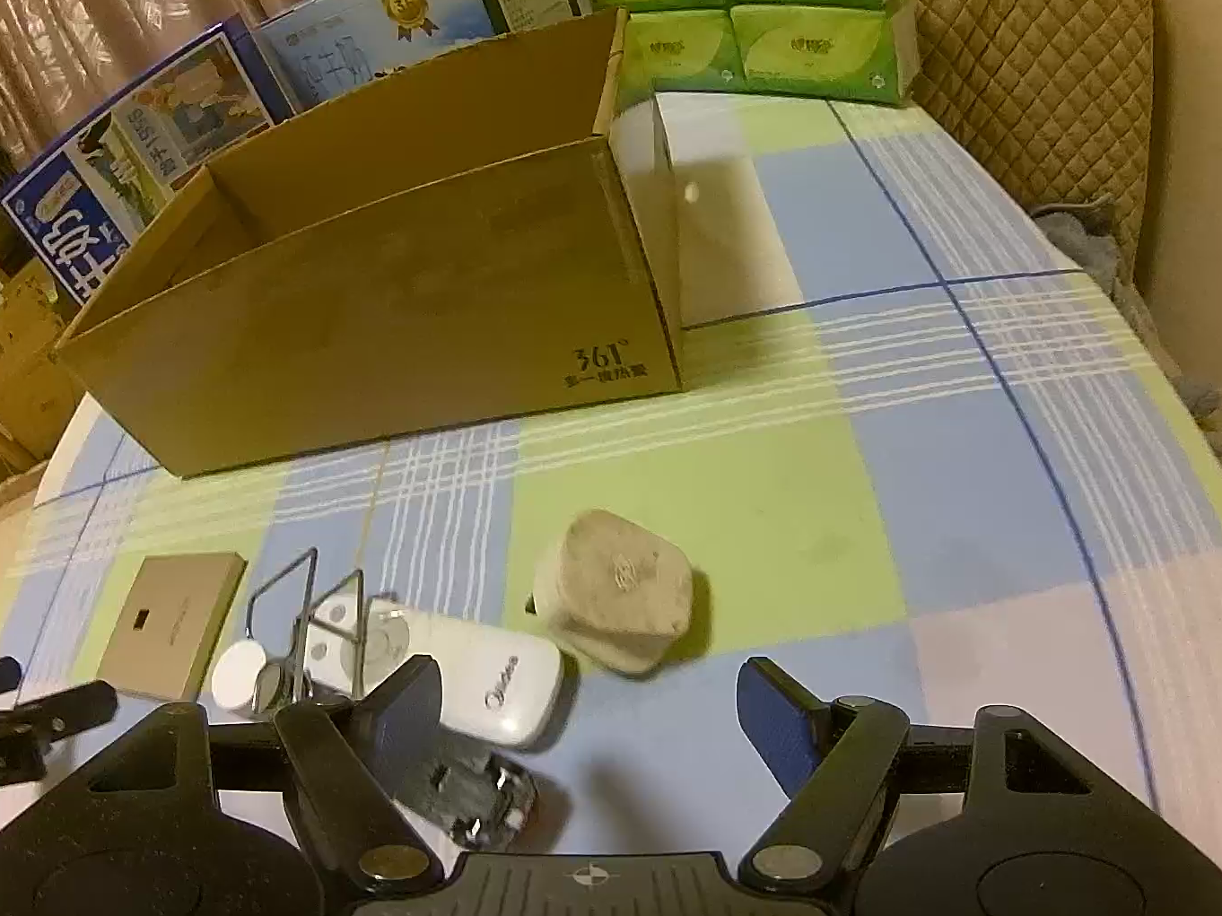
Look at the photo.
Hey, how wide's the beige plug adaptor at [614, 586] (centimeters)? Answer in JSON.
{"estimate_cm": 5.2}
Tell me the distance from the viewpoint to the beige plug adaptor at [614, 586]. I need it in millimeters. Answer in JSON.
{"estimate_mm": 208}
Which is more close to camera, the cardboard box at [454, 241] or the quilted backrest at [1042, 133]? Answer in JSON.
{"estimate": "cardboard box"}
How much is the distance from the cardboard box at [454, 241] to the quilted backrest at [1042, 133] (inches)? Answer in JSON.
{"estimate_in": 27.5}
